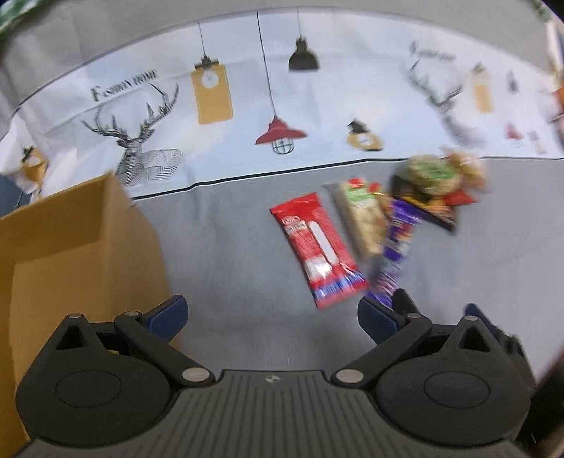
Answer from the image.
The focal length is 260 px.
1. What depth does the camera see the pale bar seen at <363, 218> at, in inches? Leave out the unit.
11.6
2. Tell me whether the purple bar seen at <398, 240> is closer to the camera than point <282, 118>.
Yes.
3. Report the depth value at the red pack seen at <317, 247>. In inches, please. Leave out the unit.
11.5
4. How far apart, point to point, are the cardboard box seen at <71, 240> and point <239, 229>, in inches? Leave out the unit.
8.9
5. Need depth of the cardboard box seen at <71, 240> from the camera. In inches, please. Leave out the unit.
10.3
